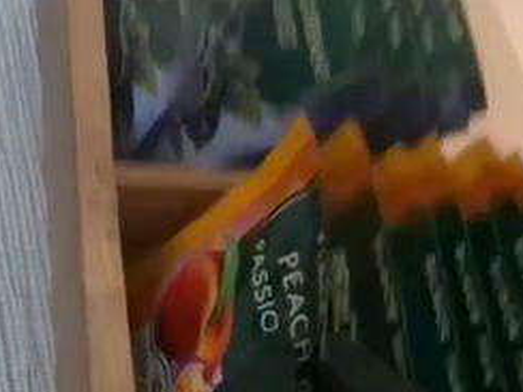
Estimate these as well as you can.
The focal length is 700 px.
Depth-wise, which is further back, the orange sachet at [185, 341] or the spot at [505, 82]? spot at [505, 82]
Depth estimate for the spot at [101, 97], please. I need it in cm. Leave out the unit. 13.4
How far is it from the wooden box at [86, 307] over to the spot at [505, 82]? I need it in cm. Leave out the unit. 19.8
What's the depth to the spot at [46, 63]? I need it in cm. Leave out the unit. 17.7
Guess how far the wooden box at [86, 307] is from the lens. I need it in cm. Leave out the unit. 11.8
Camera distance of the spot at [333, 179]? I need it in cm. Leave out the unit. 12.7
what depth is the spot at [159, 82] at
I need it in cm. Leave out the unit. 13.5
